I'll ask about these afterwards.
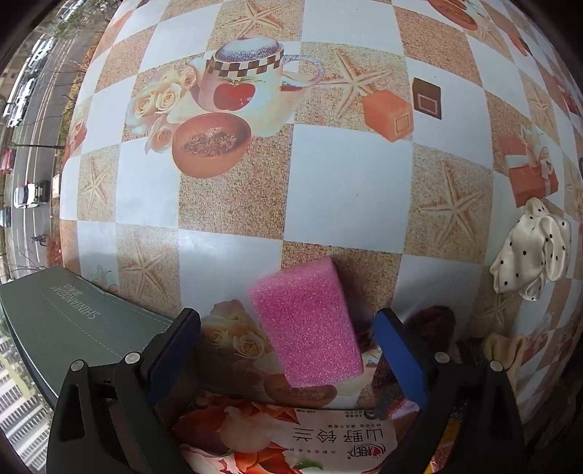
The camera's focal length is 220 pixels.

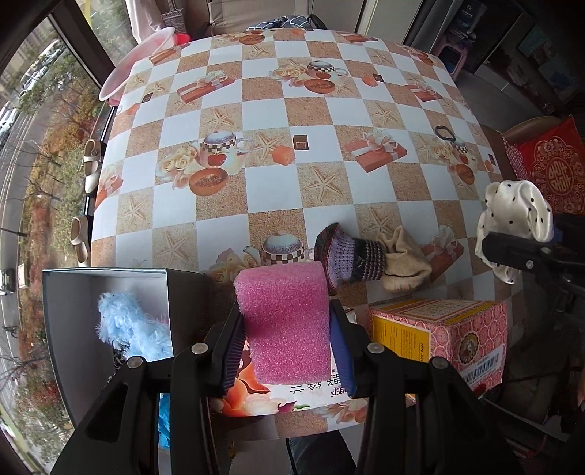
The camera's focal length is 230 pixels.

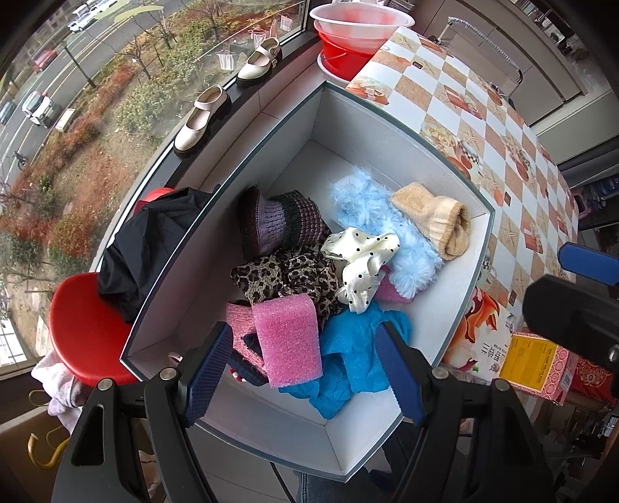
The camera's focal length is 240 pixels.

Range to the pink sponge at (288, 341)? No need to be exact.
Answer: 16 cm.
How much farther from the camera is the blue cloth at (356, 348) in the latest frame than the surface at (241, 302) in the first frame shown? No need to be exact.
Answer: 3 cm.
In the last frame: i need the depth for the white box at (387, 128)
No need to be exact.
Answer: 18 cm.
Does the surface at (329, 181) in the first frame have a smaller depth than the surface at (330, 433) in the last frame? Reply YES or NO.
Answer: YES.
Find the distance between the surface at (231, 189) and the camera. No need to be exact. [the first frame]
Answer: 13 cm.
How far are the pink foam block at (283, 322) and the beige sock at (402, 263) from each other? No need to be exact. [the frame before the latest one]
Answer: 16 cm.
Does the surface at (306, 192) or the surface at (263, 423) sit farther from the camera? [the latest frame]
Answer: The surface at (306, 192).
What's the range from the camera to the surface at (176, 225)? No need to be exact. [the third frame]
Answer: 39 cm.
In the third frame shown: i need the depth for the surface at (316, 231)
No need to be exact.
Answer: 20 cm.
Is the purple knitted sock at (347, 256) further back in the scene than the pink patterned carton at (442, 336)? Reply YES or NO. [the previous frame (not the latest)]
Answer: YES.
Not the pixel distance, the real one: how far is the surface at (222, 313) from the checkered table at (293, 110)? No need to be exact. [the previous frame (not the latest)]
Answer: 30 cm.
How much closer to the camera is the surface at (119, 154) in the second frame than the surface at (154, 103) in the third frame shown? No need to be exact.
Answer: 108 cm.
